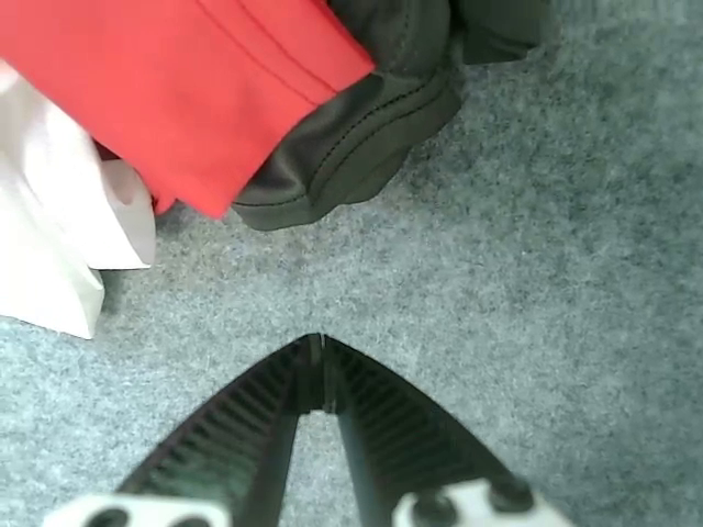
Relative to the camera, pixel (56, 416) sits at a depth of 17cm.
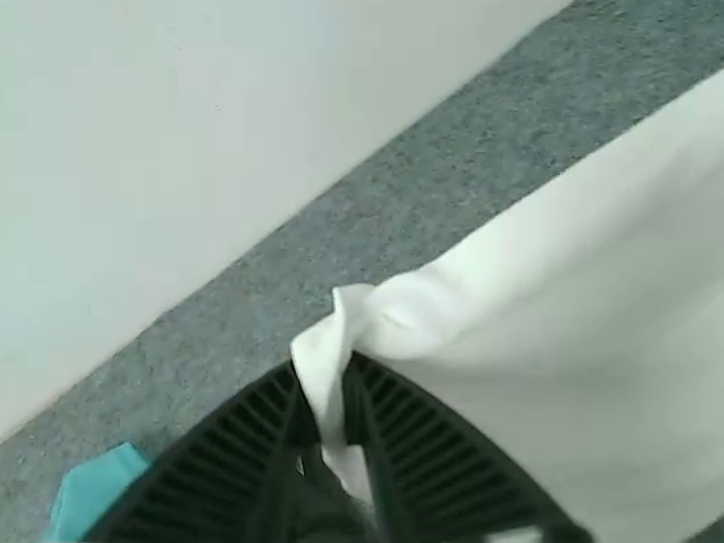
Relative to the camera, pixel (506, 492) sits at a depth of 9cm.
